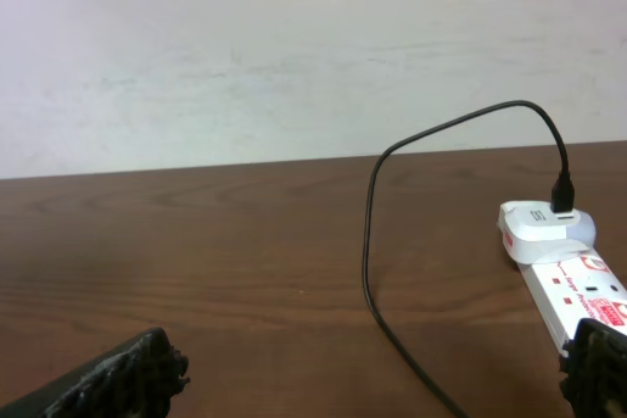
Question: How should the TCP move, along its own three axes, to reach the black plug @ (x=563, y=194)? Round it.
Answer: Right: 0.16 m / down: 0.05 m / forward: 0.23 m

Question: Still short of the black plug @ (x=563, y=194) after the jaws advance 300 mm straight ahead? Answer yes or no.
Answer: No

